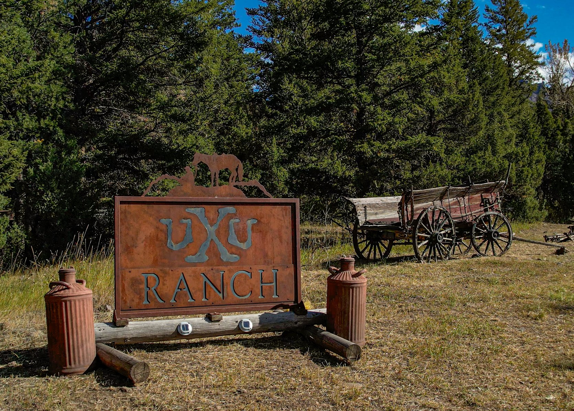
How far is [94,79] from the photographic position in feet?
40.2

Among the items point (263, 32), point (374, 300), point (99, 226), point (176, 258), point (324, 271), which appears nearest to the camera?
point (176, 258)

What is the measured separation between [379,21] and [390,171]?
168 inches

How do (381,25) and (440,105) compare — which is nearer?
(381,25)

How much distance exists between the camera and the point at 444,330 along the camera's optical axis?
17.3 feet

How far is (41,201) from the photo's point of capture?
10.6 metres

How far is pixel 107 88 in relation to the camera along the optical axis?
12625mm

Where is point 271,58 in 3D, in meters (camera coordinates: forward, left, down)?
(19.89, 0.63, -6.10)

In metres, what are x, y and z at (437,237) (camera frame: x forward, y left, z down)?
(10.12, -3.18, 0.68)

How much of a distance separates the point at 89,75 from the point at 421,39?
926 centimetres

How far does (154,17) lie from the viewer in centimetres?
1163

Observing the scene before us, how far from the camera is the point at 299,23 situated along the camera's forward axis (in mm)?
20469

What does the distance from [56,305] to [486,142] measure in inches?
715

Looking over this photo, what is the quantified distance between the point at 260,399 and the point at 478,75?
21.9 meters

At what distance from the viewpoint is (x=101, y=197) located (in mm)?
12086

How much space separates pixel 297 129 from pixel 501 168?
9.68 meters

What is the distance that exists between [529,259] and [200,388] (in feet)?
29.6

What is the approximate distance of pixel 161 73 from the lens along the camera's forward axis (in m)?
12.7

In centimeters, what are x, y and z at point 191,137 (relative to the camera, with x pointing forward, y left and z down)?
(1208, 240, -171)

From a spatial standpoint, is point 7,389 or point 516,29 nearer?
point 7,389

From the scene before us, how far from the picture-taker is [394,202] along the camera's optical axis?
10719 millimetres

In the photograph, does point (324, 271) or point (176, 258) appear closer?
point (176, 258)

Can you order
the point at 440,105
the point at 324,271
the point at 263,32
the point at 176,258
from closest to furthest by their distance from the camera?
the point at 176,258 < the point at 324,271 < the point at 440,105 < the point at 263,32
